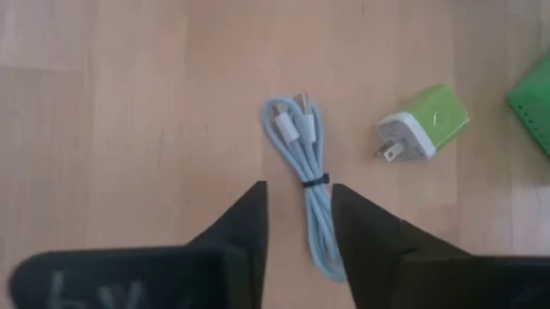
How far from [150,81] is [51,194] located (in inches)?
3.05

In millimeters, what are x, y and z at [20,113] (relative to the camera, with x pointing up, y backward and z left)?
(21, -141, 129)

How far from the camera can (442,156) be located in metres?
0.199

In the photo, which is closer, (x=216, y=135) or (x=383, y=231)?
(x=383, y=231)

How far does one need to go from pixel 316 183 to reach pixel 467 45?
0.161 metres

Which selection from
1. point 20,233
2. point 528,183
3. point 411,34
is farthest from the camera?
point 528,183

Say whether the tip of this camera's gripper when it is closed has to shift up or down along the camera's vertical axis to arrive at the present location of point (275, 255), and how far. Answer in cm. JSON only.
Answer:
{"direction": "down", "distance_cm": 4.2}

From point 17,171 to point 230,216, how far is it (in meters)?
0.134

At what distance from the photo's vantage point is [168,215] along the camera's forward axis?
155 millimetres

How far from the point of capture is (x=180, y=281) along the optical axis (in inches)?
1.39

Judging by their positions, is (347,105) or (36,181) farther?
(347,105)

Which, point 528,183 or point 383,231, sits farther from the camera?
point 528,183

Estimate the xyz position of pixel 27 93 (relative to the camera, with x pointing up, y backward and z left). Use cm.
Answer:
(3.1, -14.2, 12.6)

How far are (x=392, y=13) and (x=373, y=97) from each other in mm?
62

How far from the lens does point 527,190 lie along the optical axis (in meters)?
0.217

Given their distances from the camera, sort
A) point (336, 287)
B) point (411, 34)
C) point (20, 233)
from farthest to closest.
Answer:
point (411, 34) > point (336, 287) > point (20, 233)

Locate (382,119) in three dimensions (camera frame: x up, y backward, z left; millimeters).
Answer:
(22, -178, -69)

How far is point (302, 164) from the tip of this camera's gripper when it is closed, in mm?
56

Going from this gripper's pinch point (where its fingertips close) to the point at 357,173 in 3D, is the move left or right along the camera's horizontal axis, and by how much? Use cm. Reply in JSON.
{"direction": "right", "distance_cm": 4.4}

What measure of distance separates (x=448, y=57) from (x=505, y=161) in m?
0.092

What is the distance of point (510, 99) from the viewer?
0.206 metres

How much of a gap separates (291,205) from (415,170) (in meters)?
0.092

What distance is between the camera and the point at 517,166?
0.216 meters

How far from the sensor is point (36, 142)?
0.142 metres

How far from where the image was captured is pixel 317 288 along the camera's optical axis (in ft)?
0.567

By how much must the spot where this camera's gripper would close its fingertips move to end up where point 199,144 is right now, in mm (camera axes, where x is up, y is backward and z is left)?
(24, -51, 53)

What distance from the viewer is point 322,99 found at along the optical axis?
180 mm
